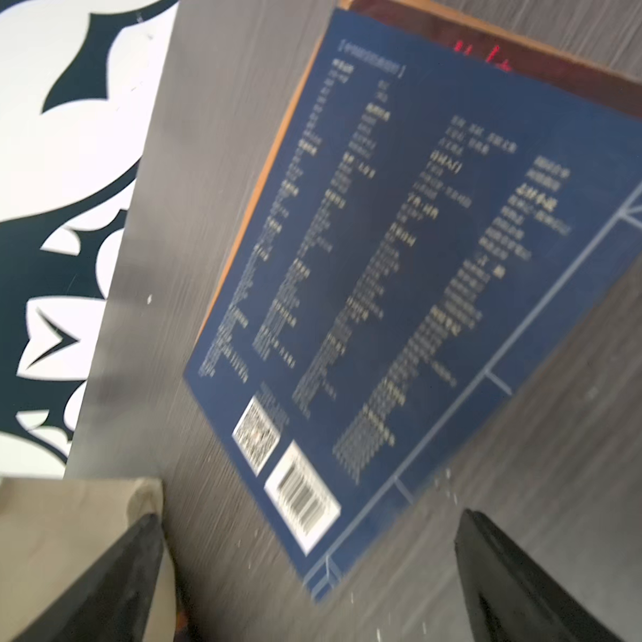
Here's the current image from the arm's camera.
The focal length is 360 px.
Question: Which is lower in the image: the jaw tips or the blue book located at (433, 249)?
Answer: the jaw tips

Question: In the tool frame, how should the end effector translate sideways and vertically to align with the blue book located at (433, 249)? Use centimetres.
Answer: right 4.5 and up 4.8

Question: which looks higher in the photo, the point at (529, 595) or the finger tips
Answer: the finger tips

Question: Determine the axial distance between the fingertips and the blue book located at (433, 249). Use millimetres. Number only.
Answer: 80

